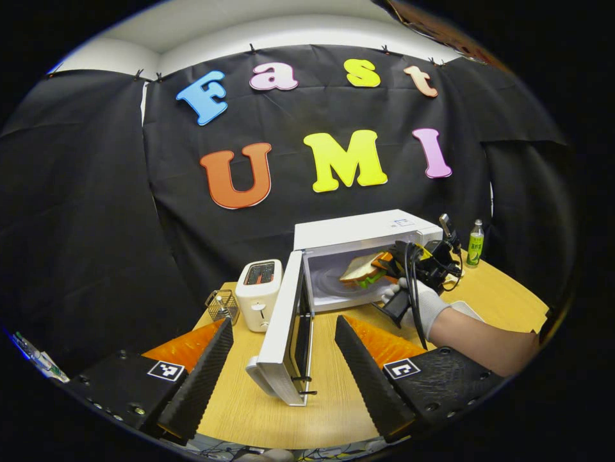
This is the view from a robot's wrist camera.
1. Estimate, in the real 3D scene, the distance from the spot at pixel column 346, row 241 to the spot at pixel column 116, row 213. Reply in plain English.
Going straight from the spot at pixel column 346, row 241 to the spot at pixel column 116, row 213 covers 0.795 m.
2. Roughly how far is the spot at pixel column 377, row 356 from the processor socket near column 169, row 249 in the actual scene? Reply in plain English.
I can't find the processor socket in this picture.
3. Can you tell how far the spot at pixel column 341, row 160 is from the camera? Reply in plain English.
The distance between the lens and the spot at pixel column 341, row 160 is 0.794 m.
